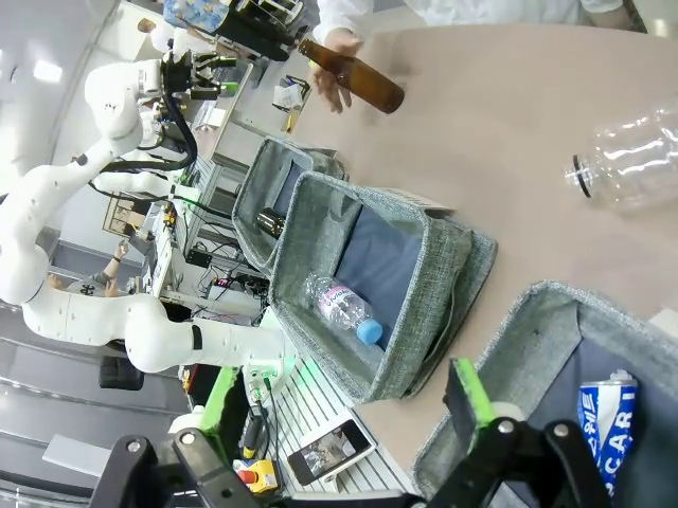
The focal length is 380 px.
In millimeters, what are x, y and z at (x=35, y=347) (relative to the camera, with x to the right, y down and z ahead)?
(-3080, 872, 2926)

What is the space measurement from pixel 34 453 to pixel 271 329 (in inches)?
120.40

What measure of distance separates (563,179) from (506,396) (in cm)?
23.1

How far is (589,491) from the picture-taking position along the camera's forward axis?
0.066 metres

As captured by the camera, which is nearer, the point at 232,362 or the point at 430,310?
the point at 430,310

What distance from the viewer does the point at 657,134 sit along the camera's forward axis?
0.865ft

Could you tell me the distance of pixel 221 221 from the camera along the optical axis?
88.11 inches

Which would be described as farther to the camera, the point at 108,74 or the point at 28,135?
the point at 28,135

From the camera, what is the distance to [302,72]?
319.9 centimetres

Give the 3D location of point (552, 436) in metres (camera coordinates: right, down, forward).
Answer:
(0.060, 0.049, 0.088)

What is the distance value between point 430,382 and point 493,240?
17.9 cm

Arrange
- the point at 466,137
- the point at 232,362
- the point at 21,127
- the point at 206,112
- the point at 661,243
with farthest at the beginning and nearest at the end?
the point at 21,127 > the point at 206,112 > the point at 232,362 > the point at 466,137 > the point at 661,243

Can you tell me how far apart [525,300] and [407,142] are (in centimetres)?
36.9

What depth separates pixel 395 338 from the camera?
14.27 inches

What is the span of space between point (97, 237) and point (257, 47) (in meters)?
3.526

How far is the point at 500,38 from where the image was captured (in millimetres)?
453

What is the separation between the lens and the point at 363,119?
68.9 centimetres

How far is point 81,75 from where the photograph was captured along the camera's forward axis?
3511mm

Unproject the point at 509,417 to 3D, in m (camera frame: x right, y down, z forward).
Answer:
(0.051, 0.047, 0.100)

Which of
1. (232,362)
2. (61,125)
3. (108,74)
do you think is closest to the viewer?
(108,74)

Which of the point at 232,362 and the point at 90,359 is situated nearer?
the point at 232,362

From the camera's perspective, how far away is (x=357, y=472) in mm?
649

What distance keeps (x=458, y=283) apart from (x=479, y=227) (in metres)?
0.073
